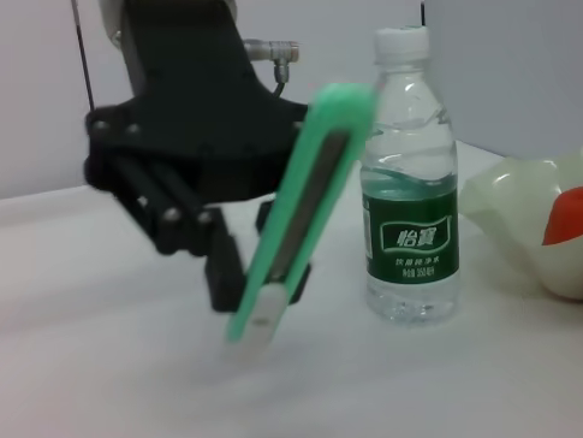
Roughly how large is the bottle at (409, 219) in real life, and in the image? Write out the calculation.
True span ≈ 17.8 cm
Edges: (405, 28), (412, 324)
Span in the image = √((412 - 405)² + (324 - 28)²) = 296 px
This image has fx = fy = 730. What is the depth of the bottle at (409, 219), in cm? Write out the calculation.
Distance = focal length × true span / span in the image = 730 × 17.8 / 296 = 43.9 cm
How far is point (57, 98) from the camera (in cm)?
78.7
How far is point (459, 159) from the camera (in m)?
0.808
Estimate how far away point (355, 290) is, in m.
0.502
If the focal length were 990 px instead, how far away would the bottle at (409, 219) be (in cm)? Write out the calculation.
Distance = focal length × true span / span in the image = 990 × 17.8 / 296 = 59.5 cm
